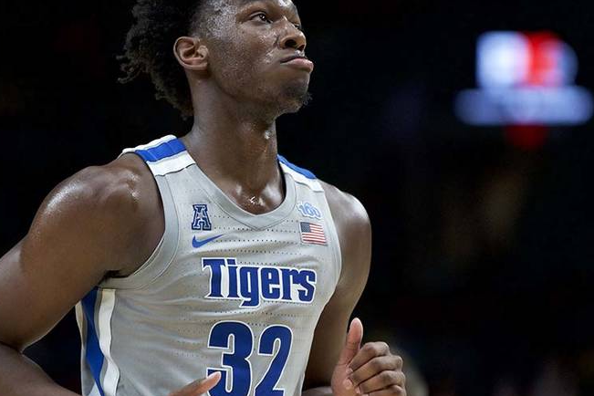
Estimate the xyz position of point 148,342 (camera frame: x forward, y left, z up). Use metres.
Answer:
(6.45, 0.36, -0.35)

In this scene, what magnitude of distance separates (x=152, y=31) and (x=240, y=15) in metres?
0.49

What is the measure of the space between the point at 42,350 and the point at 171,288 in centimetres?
1537

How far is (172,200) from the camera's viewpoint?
21.3 ft

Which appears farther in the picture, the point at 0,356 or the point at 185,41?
the point at 185,41

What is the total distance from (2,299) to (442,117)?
29.0 meters

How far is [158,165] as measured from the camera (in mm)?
6667

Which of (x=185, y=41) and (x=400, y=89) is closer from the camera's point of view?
(x=185, y=41)

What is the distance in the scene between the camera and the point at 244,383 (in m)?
6.50

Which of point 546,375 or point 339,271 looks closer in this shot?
point 339,271

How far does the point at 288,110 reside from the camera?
281 inches

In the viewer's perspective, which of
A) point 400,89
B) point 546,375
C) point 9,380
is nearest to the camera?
point 9,380

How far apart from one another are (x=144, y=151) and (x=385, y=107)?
2537 cm

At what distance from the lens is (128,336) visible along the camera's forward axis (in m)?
6.48

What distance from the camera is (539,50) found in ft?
106

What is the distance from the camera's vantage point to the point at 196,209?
6.56 m

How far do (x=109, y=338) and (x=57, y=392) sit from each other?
437mm

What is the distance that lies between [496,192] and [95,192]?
30626 mm

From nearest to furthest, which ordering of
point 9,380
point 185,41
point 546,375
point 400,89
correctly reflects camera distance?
point 9,380, point 185,41, point 546,375, point 400,89

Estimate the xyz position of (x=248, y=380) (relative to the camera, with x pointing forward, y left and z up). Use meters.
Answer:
(6.51, 0.12, -0.44)

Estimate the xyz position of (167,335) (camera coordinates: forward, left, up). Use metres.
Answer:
(6.43, 0.31, -0.33)

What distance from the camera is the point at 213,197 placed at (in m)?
6.67

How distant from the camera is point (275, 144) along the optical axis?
728cm
